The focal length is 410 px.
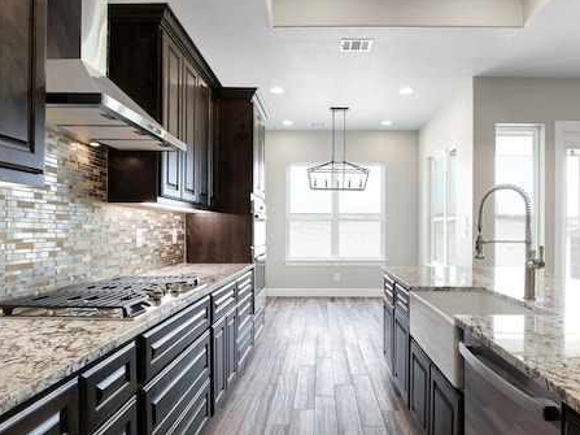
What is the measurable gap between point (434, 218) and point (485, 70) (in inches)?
102

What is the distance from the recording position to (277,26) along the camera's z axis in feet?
10.9

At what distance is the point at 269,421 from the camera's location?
260cm

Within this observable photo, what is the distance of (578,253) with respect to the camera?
169 inches

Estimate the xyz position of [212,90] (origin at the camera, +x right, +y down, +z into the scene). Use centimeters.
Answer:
(-74, -122, 402)

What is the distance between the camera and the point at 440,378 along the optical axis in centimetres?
180

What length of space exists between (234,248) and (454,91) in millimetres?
3201

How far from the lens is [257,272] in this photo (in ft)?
14.2

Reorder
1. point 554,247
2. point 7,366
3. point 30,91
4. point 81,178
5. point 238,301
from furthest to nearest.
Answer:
point 554,247 → point 238,301 → point 81,178 → point 30,91 → point 7,366

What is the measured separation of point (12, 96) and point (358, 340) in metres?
3.86

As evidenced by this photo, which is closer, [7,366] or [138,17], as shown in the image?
[7,366]

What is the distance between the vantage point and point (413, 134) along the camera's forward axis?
23.0ft

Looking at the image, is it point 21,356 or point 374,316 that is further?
point 374,316

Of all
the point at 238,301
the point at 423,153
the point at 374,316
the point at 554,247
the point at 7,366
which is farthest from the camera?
the point at 423,153

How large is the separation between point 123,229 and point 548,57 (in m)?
4.03

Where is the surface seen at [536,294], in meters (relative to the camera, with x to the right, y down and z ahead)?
(1.22, 0.38, 1.96)

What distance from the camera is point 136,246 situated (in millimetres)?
3061

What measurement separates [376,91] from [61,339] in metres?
4.44

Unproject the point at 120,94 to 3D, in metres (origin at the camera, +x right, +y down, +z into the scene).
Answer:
(-0.79, -0.57, 1.96)

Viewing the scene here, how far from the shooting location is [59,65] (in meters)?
1.71

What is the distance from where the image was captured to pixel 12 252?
1822mm

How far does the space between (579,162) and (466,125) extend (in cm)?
126

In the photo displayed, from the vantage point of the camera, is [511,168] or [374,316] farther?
[374,316]
